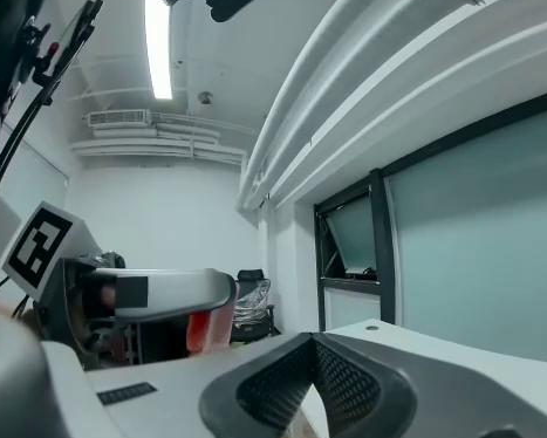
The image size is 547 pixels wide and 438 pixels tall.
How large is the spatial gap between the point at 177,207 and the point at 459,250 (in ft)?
10.15

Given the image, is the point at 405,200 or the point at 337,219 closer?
the point at 405,200

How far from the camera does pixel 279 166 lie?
158.1cm

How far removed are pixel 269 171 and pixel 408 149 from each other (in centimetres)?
116.6

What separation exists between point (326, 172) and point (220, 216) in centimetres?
185.1

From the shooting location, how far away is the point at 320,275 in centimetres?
179.8

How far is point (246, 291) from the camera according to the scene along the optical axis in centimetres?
211.5

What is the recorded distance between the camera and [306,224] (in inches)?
75.46

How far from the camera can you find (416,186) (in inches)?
35.65

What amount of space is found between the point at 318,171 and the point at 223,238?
1.76 meters

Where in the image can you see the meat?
(209, 328)

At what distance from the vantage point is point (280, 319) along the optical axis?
2.18 metres

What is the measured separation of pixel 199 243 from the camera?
2.55 m

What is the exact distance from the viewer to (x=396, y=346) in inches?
17.57

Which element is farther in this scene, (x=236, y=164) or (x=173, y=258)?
(x=236, y=164)

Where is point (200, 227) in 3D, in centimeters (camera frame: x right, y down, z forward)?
(-107.0, 11.0, 260.2)

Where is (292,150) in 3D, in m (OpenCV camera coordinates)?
(0.131, -0.527, 1.340)

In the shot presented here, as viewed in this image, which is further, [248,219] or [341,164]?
[248,219]
